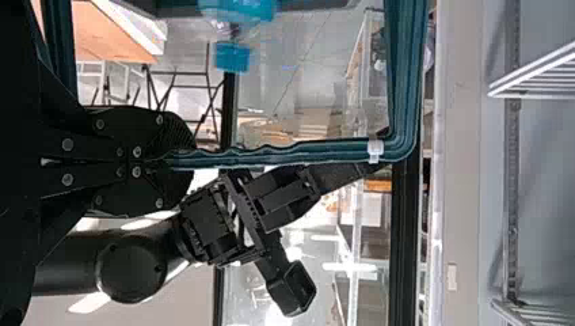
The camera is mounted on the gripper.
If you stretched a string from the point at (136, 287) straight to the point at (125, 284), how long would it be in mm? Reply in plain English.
About 12 mm apart.
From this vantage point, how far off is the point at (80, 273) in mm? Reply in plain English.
Depth: 317 mm.
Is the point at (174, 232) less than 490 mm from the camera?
yep
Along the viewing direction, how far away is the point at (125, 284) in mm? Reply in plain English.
Maybe 310 mm.
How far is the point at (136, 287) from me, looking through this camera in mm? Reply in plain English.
Looks like 311 mm.
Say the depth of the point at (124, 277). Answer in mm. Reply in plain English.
The point at (124, 277) sits about 310 mm away.
